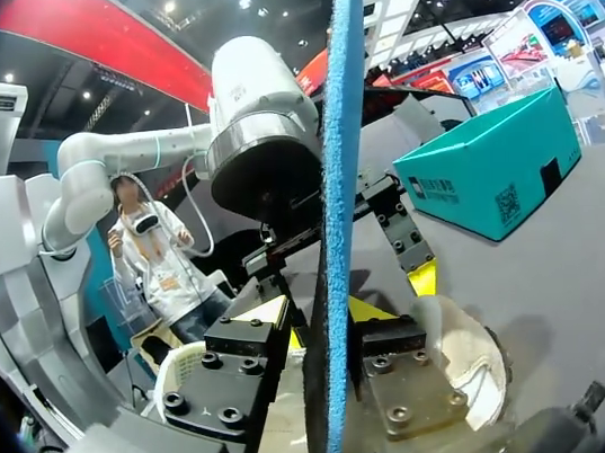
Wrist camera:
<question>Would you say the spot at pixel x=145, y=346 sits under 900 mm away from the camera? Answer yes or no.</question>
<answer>No</answer>
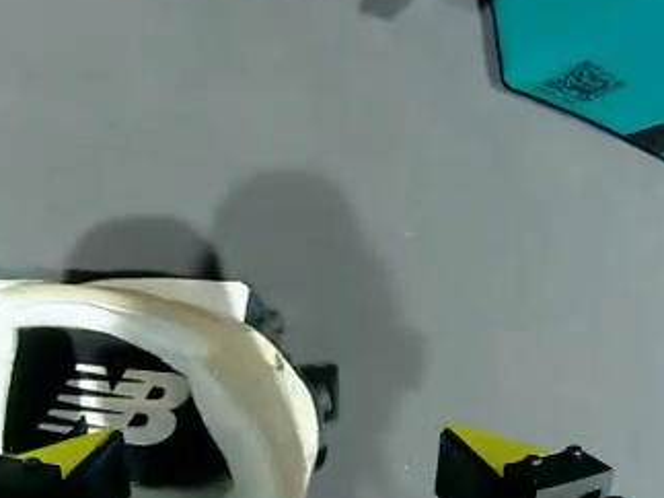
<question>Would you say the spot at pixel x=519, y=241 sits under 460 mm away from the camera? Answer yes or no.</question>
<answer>Yes</answer>
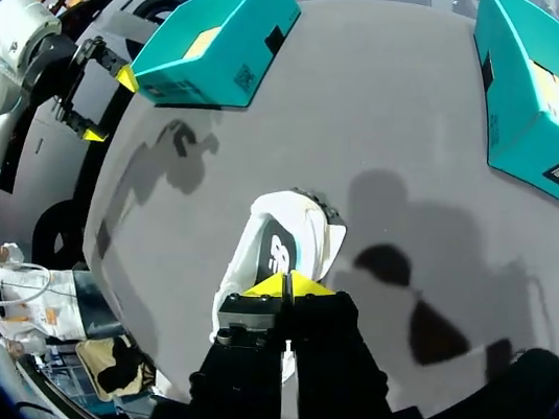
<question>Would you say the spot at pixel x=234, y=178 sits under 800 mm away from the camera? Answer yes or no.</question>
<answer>Yes</answer>
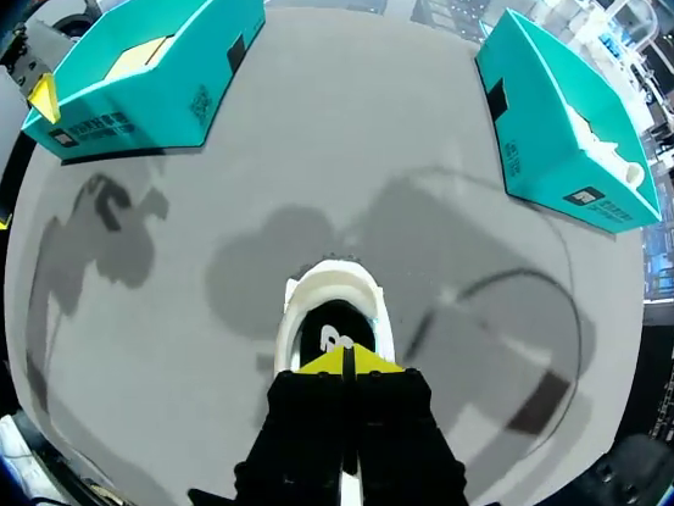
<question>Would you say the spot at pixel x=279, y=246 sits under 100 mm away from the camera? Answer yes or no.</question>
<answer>No</answer>
